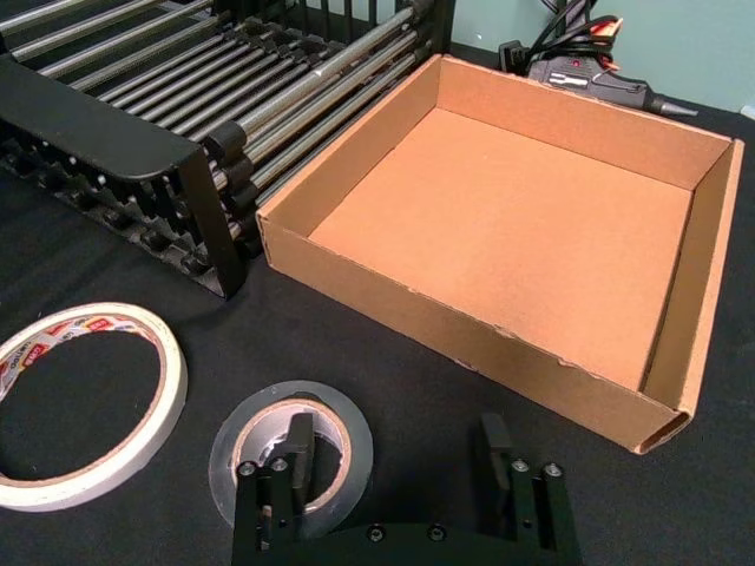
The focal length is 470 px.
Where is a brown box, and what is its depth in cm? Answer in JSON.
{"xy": [533, 229], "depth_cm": 27.6}
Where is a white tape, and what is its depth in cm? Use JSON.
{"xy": [74, 488], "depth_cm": 17.3}
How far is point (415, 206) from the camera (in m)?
0.29
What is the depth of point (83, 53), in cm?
31.9
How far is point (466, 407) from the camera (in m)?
0.21
